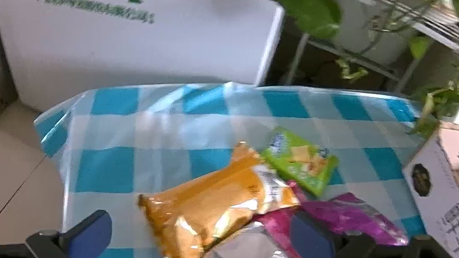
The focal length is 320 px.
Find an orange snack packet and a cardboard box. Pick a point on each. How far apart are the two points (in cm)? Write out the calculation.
Orange snack packet: at (191, 216), depth ≈ 22.4 cm
Cardboard box: at (446, 189), depth ≈ 25.9 cm
Difference across the image ≈ 26.3 cm
Depth difference = 25.9 - 22.4 = 3.5 cm
Straight-line distance = √(difference across the image² + depth difference²) = √(26.3² + 3.5²) = 26.5 cm
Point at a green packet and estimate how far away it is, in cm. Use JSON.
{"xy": [298, 160], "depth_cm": 32.1}
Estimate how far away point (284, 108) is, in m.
0.404
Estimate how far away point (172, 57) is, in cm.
43.3
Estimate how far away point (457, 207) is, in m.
0.239
